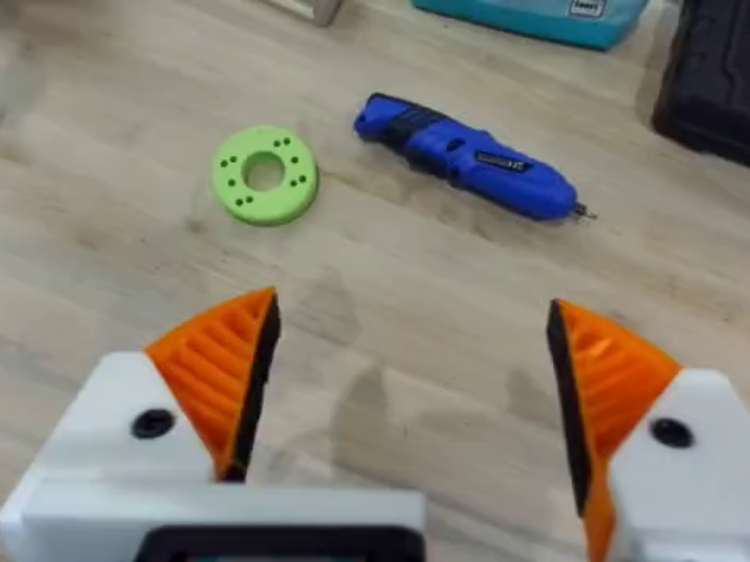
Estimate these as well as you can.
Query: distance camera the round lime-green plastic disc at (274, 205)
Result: 490 mm
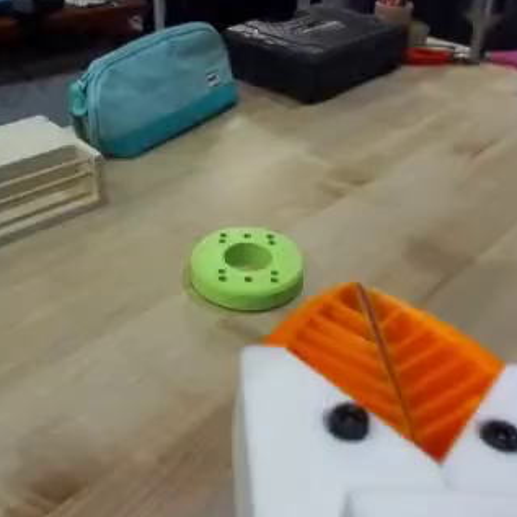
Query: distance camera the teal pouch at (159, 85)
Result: 643 mm
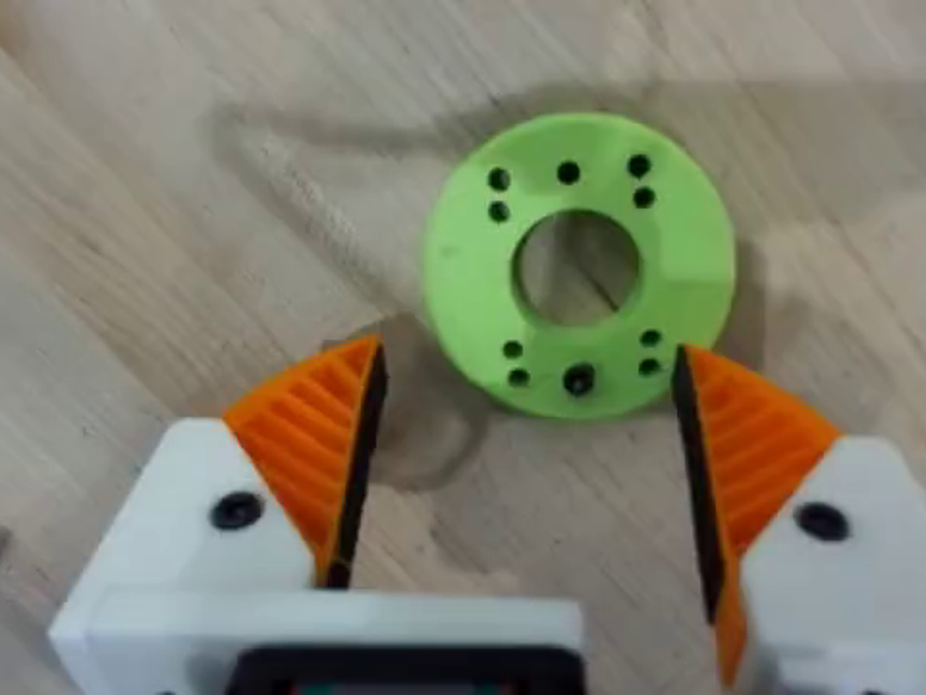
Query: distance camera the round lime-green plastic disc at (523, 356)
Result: 215 mm
